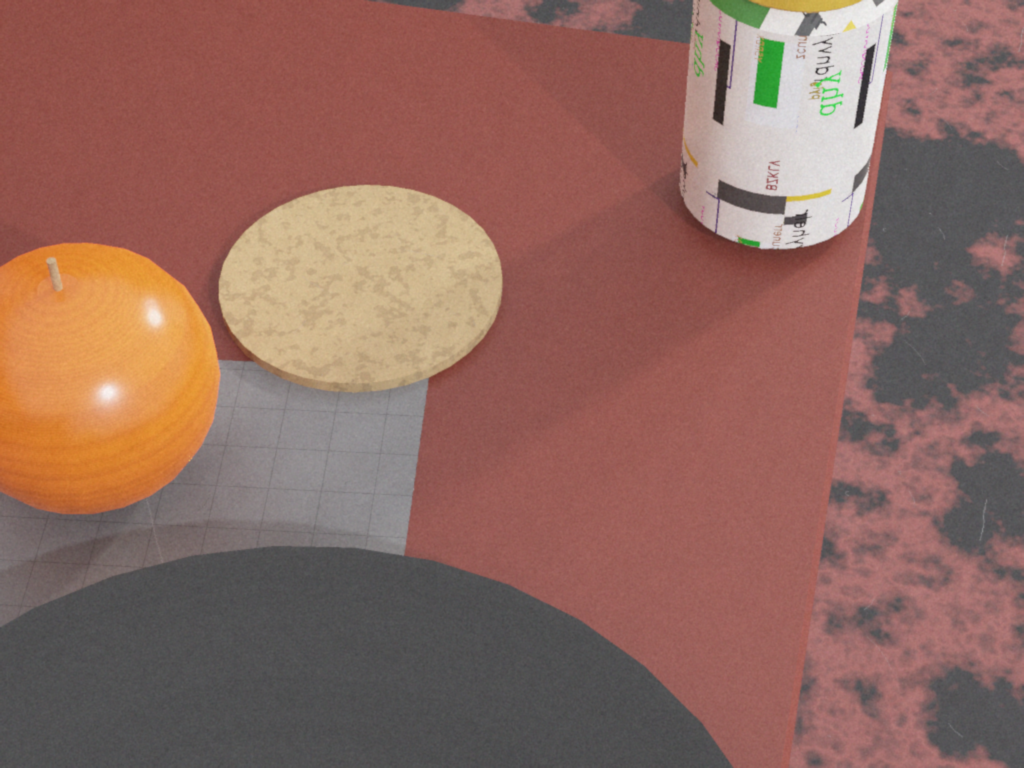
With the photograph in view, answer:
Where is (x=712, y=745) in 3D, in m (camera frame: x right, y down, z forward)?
(0.049, 0.089, 0.470)

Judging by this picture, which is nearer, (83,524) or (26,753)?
(26,753)

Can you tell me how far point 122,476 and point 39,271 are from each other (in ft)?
0.197

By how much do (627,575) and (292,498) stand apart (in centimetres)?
10.0

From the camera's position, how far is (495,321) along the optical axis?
0.603 m

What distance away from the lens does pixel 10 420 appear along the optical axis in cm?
50.3

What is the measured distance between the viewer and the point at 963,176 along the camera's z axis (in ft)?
5.479

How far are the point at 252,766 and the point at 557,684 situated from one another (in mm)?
81

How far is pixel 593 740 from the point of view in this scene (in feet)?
1.574

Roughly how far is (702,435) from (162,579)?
0.167 metres

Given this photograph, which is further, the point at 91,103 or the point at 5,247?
the point at 91,103

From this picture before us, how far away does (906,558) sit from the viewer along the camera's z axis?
1.387 metres

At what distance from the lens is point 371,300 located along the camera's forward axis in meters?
0.603

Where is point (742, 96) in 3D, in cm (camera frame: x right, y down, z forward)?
(7.0, -8.7, 57.6)

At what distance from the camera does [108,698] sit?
493mm

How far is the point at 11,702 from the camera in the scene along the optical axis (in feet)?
1.597

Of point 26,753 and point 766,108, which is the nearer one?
point 26,753
